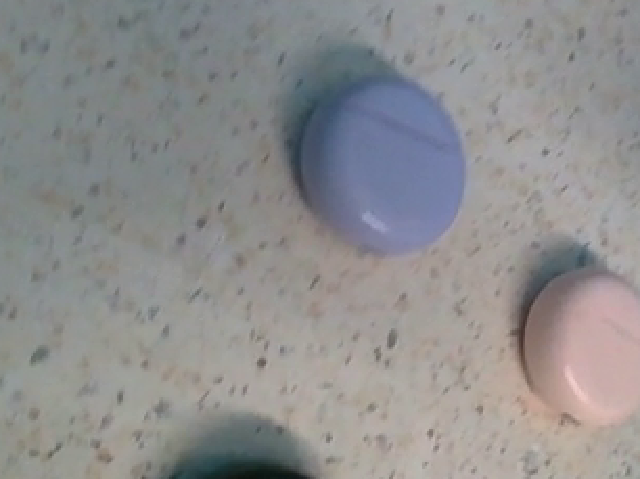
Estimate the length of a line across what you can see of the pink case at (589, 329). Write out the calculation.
Actual span ≈ 4.9 cm
Endpoints: (589, 266), (589, 425)
Span in the image = 425 − 266 = 159 px
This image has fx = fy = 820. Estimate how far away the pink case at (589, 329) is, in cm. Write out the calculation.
Depth = focal length × actual span ÷ span in the image = 820 × 4.9 ÷ 159 = 25.3 cm
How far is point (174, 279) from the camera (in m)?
0.20
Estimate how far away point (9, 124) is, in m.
0.18
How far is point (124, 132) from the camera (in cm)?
19.6
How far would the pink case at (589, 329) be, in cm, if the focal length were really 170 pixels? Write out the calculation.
Depth = focal length × actual span ÷ span in the image = 170 × 4.9 ÷ 159 = 5.2 cm
